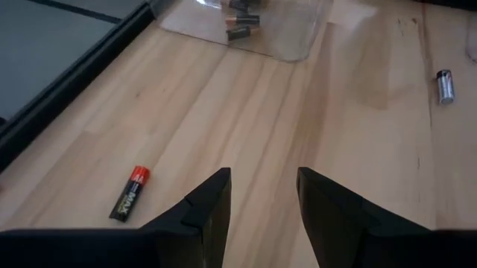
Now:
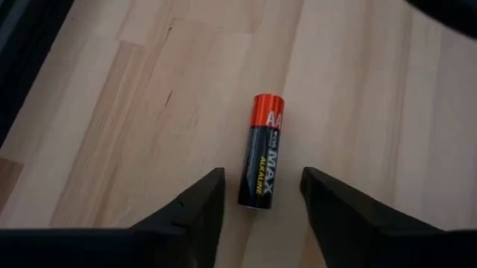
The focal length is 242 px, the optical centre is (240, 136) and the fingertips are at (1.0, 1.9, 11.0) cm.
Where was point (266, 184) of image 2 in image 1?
[123, 208]
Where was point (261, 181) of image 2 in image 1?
[121, 206]
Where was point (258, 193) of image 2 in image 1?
[118, 212]
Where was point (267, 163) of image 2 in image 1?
[127, 198]
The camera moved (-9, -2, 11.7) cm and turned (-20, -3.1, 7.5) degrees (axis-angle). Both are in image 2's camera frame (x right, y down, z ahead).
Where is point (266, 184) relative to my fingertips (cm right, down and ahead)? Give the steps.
Same point in image 1: (123, 208)
Lens distortion: small
Without the rotation = (123, 208) rotated by (20, 3.1, -7.5) degrees = (148, 134)
Shift in x = 148 − 266 = -118 px
Pixels from centre = 148 − 240 = -92 px
Depth = (focal length × move right − pixels from centre × move ahead) / shift = (242 × (-9) − (-92) × 11.7) / (-118) = (-2178 − (-1076.4)) / (-118) = -1101.6 / (-118) = 9.3 cm
Right of the camera = (x − centre x) × depth / focal length = (266 − 240) × 9.3 / 242 = 1.0 cm
Down from the camera = (y − centre y) × depth / focal length = (184 − 136) × 9.3 / 242 = 1.8 cm
Offset = (right, down, depth) − fingertips = (1.0, 1.8, 9.3) − (1.0, 1.9, 11.0) = (0.0, -0.1, -1.7) cm
Between the fingers? yes
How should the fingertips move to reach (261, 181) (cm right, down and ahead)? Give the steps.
Same point in image 1: (121, 206)
Lens distortion: small
Without the rotation = (121, 206) rotated by (20, 3.1, -7.5) degrees = (146, 132)
Shift in x = 146 − 261 = -115 px
Pixels from centre = 146 − 240 = -94 px
Depth = (focal length × move right − pixels from centre × move ahead) / shift = (242 × (-9) − (-94) × 11.7) / (-115) = (-2178 − (-1099.8)) / (-115) = -1078.2 / (-115) = 9.4 cm
Right of the camera = (x − centre x) × depth / focal length = (261 − 240) × 9.4 / 242 = 0.8 cm
Down from the camera = (y − centre y) × depth / focal length = (181 − 136) × 9.4 / 242 = 1.7 cm
Offset = (right, down, depth) − fingertips = (0.8, 1.7, 9.4) − (1.0, 1.9, 11.0) = (-0.2, -0.2, -1.6) cm
Between the fingers? yes
